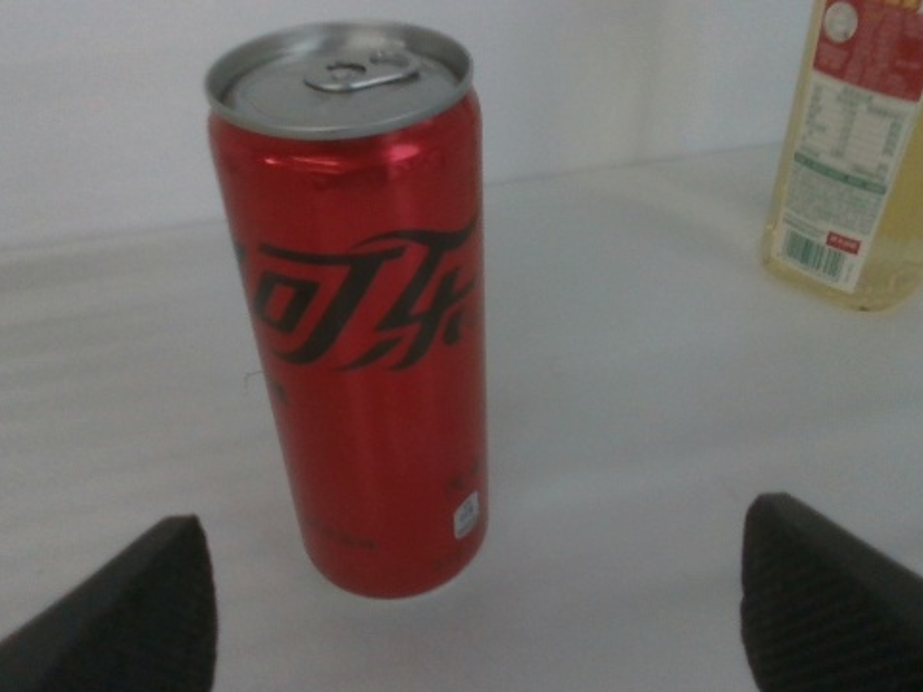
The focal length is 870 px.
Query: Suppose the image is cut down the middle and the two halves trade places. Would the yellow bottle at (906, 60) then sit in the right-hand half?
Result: No
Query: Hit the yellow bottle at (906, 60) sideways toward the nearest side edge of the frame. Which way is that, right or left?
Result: Right
